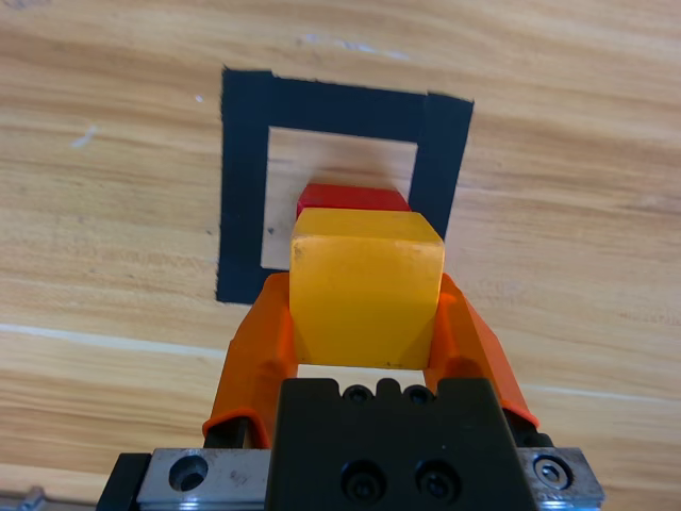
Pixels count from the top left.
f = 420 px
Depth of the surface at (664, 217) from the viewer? 18.4 cm
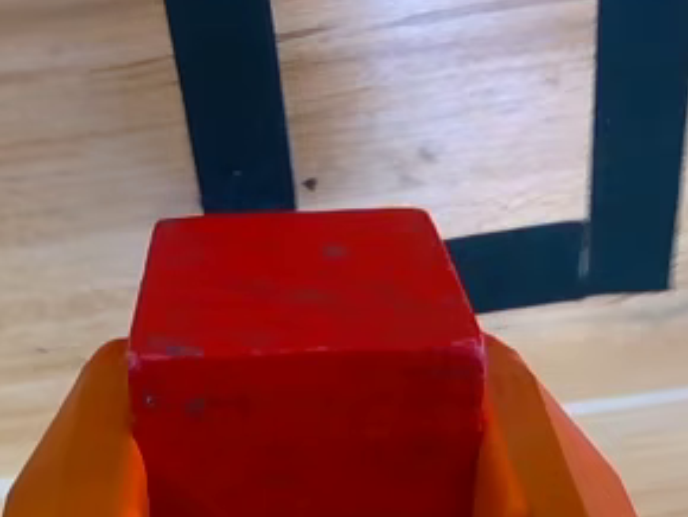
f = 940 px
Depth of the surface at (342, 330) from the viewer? 10.5 cm
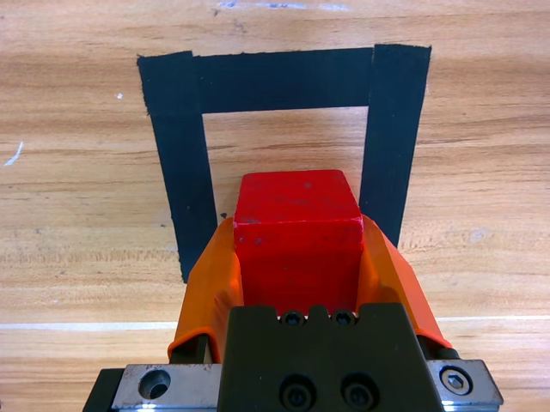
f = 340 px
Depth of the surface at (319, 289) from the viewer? 11.3 cm
